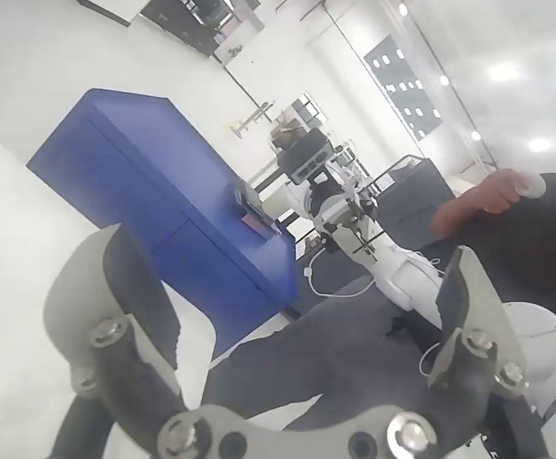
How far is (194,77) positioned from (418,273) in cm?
575.2

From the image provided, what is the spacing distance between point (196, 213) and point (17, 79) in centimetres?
198.9

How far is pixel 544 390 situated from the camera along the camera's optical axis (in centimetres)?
32.6

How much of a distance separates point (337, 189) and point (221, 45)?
6.427m

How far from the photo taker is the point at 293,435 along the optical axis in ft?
0.196

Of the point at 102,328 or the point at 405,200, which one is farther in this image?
the point at 405,200

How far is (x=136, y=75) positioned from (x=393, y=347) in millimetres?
3991

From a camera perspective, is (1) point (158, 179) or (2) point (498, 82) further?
(2) point (498, 82)

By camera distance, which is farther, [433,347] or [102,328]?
[433,347]

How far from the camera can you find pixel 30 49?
2166 mm

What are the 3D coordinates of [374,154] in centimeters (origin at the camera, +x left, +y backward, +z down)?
(-198.1, -618.5, -153.5)

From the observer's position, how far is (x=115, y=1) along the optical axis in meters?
3.910

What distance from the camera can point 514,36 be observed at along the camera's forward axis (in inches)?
151.44

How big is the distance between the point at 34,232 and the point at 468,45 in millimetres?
6199

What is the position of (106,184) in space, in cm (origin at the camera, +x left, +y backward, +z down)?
(35.9, -66.2, -9.3)

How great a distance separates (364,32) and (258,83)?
224.3 cm

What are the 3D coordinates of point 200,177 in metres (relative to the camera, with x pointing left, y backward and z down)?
(0.202, -0.820, -0.135)

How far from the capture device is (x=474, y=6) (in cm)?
410.1

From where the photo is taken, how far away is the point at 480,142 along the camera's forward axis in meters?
5.684

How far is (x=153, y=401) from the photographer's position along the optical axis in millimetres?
71

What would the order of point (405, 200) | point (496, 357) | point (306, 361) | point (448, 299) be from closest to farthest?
point (496, 357) → point (448, 299) → point (306, 361) → point (405, 200)

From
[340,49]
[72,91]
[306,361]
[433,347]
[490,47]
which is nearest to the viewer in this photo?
[433,347]

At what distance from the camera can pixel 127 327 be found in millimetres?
80
